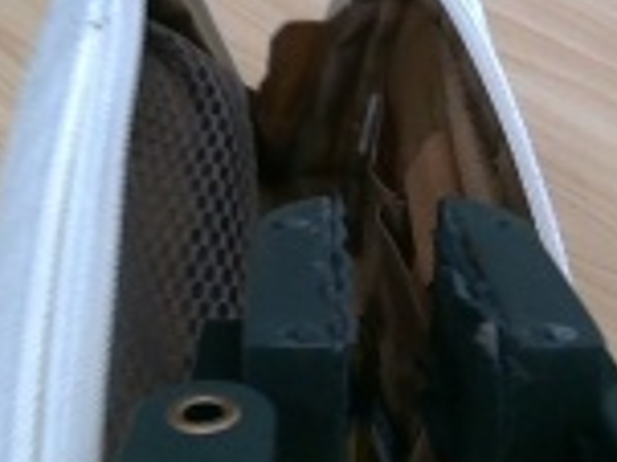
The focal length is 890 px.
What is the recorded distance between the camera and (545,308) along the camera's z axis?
80 mm

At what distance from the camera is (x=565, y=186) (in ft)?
0.901

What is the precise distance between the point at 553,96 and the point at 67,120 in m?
0.196

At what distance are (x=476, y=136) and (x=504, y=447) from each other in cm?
9.1

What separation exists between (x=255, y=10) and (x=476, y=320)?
26.1cm

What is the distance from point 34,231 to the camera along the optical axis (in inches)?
5.27

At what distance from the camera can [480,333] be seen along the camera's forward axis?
0.267ft

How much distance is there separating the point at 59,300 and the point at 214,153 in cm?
8.3

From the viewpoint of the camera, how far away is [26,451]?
9.2 centimetres

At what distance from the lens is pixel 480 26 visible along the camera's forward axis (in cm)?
16.7

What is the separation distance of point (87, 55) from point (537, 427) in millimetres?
110

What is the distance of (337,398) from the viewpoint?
7.8 centimetres

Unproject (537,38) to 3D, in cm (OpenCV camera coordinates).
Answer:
(8.2, -6.8, 31.5)

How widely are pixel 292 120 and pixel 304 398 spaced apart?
6.69 inches

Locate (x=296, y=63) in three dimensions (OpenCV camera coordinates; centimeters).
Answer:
(-0.3, -4.3, 22.9)

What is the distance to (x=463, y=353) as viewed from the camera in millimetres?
85

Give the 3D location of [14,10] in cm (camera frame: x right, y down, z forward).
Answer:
(-10.8, -8.1, 32.6)

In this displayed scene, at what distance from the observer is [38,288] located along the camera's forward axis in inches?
4.53
